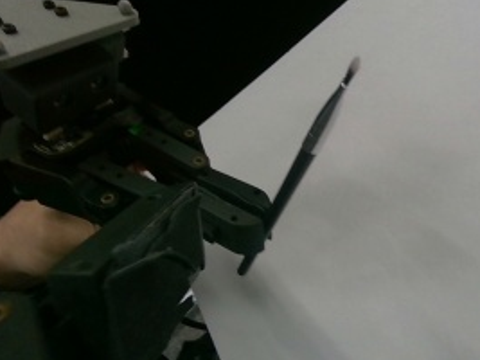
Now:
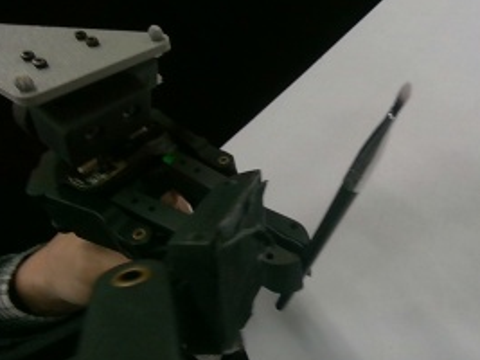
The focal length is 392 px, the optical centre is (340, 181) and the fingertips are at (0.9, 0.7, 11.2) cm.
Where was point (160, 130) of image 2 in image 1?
[126, 103]
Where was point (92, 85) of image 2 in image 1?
[61, 53]
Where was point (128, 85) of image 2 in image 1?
[97, 56]
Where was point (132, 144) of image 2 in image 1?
[97, 115]
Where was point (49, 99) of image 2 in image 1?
[19, 64]
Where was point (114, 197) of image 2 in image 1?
[80, 164]
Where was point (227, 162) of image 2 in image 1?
[193, 135]
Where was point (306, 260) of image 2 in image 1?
[267, 223]
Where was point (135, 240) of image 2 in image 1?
[104, 204]
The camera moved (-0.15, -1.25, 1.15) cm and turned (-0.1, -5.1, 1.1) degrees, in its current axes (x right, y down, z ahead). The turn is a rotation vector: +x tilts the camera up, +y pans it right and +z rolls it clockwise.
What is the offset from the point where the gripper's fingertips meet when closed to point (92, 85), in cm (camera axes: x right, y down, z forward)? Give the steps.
Same point in image 1: (61, 53)
Lens distortion: small
With the camera's turn undone = (61, 53) rotated by (0.1, 5.1, -1.1) degrees = (108, 64)
Parallax in y = 64 - 85 = -21 px
Pixels from centre = 64 - 181 = -117 px
Depth = (focal length × move down - pixels from centre × move ahead) / parallax = (392 × (-1.25) - (-117) × 1.15) / (-21) = (-490 - (-134.55)) / (-21) = -355.45 / (-21) = 16.9 cm
Right of the camera = (x - centre x) × depth / focal length = (92 - 340) × 16.9 / 392 = -10.7 cm
Down from the camera = (y - centre y) × depth / focal length = (85 - 181) × 16.9 / 392 = -4.1 cm
Offset = (right, down, depth) - fingertips = (-10.7, -4.1, 16.9) - (0.9, 0.7, 11.2) = (-11.6, -4.8, 5.7) cm
Between the fingers? no
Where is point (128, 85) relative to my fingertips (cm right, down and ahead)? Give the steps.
Same point in image 1: (97, 56)
Lens distortion: small
With the camera's turn undone = (97, 56) rotated by (0.1, 5.1, -1.1) degrees = (141, 66)
Parallax in y = 66 - 85 = -19 px
Pixels from centre = 66 - 181 = -115 px
Depth = (focal length × move down - pixels from centre × move ahead) / parallax = (392 × (-1.25) - (-115) × 1.15) / (-19) = (-490 - (-132.25)) / (-19) = -357.75 / (-19) = 18.8 cm
Right of the camera = (x - centre x) × depth / focal length = (128 - 340) × 18.8 / 392 = -10.2 cm
Down from the camera = (y - centre y) × depth / focal length = (85 - 181) × 18.8 / 392 = -4.6 cm
Offset = (right, down, depth) - fingertips = (-10.2, -4.6, 18.8) - (0.9, 0.7, 11.2) = (-11.1, -5.3, 7.6) cm
Between the fingers? no
